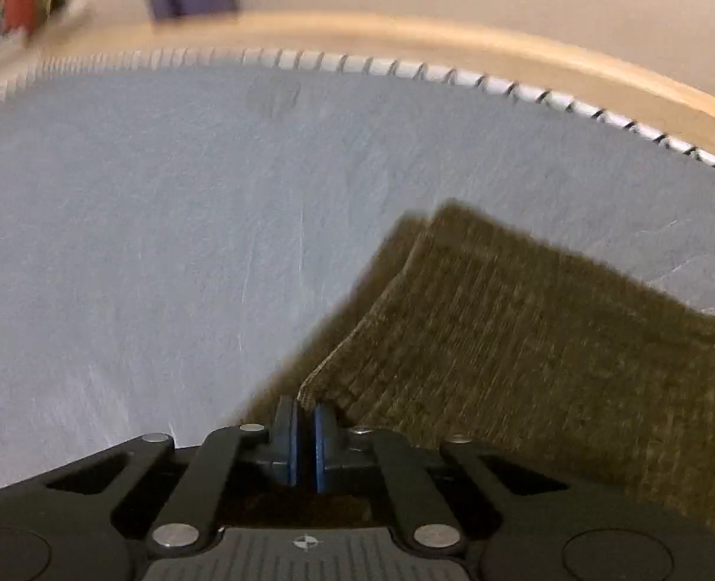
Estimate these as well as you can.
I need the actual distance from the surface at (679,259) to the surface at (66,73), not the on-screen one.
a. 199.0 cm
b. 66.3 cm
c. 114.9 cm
c
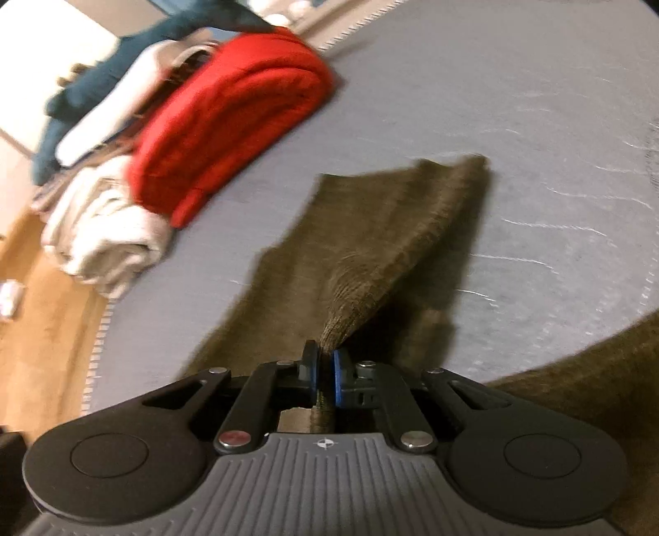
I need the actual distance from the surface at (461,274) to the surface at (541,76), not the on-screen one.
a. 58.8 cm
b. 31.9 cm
b
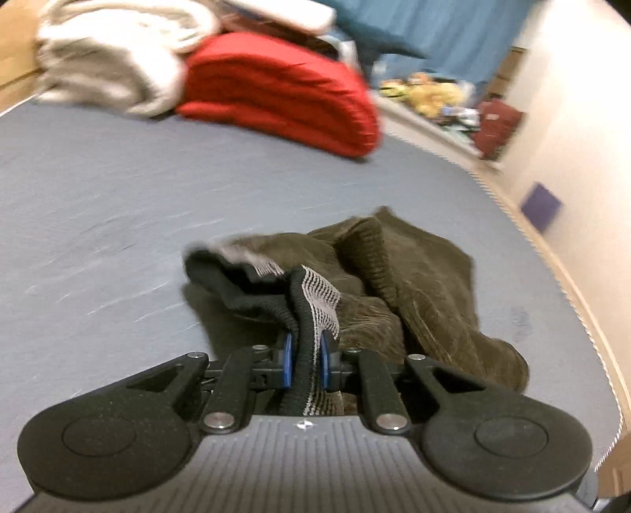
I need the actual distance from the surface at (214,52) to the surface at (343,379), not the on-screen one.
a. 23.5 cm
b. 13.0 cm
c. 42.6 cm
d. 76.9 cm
d
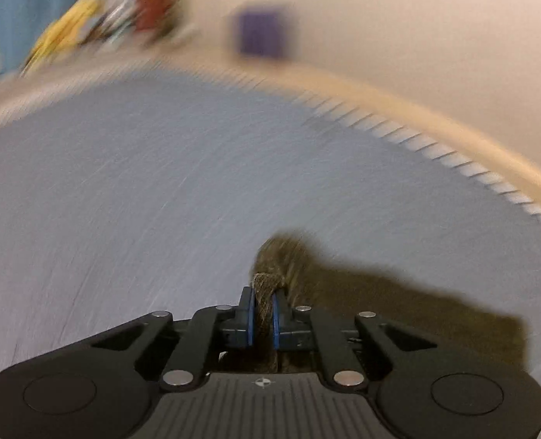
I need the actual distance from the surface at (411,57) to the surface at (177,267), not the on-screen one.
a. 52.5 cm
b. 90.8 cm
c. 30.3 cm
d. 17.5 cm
b
